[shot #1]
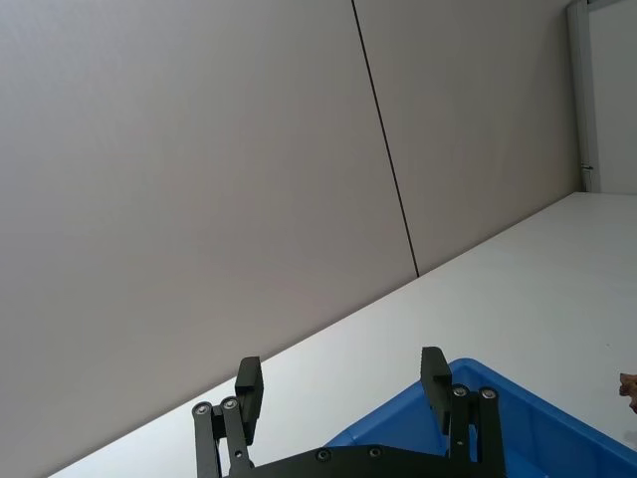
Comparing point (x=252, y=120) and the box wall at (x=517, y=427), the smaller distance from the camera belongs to the box wall at (x=517, y=427).
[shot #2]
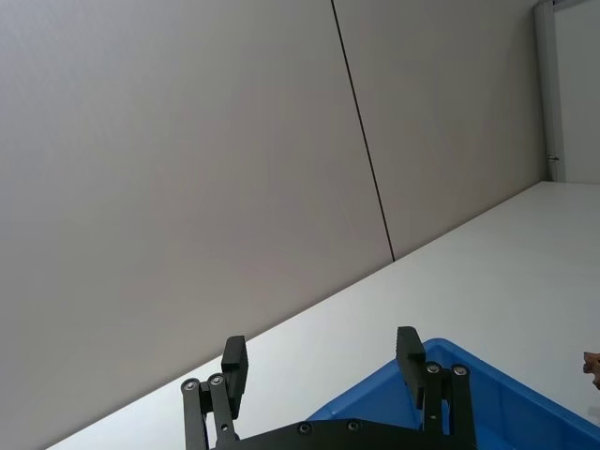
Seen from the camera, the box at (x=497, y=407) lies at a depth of 11.3 inches.
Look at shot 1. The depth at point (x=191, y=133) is 18.0 inches.
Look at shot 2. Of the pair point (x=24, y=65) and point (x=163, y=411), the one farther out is point (x=163, y=411).
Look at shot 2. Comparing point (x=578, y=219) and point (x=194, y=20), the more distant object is point (x=578, y=219).
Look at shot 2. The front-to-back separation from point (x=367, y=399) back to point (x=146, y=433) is 4.7 inches.
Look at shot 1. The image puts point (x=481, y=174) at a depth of 26.8 inches.
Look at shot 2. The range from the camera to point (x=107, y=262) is 17.0 inches.
